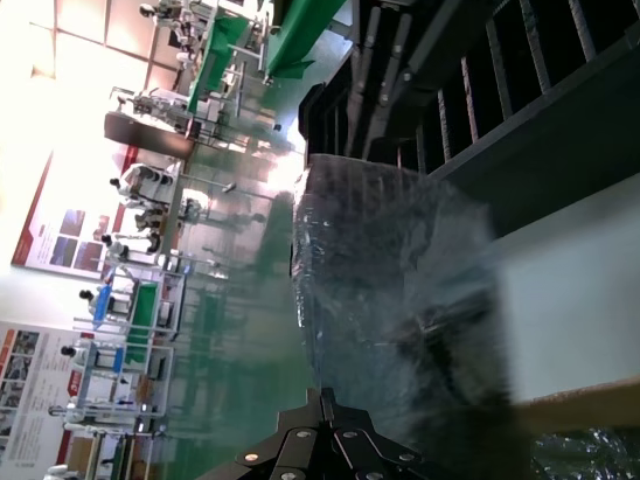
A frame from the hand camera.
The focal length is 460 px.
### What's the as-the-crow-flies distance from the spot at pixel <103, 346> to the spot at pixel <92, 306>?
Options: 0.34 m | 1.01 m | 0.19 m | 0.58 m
0.58 m

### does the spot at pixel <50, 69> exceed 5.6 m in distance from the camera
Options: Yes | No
Yes

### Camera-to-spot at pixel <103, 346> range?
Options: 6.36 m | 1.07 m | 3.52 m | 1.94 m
6.36 m

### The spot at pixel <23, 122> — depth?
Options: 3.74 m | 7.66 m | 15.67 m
7.66 m

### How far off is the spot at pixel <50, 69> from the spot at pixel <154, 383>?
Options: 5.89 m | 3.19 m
5.89 m

